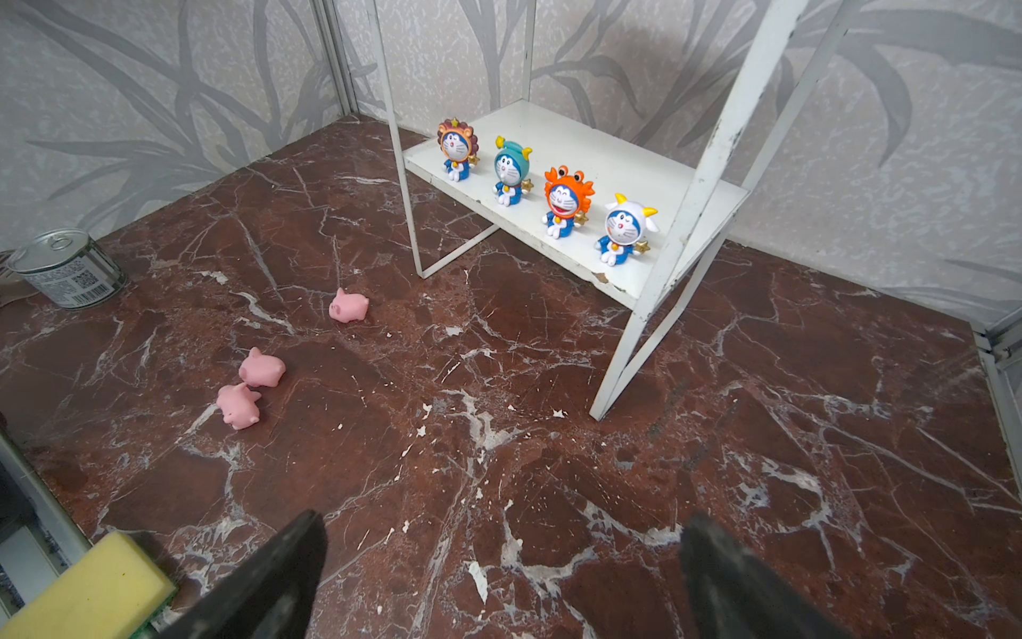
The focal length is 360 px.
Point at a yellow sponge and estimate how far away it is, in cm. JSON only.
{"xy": [104, 597], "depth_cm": 26.1}
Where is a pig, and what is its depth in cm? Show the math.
Location: (260, 371)
Opposite edges: (243, 360), (278, 380)
Apparent size = sqrt((278 - 243)**2 + (380 - 360)**2) = 40 px
Physical size ~ 4.2 cm
Depth = focal length * physical size / apparent size = 360 * 4.2 / 40 = 37.8 cm
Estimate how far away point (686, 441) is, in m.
0.365
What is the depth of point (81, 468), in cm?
33.9
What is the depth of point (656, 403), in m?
0.390
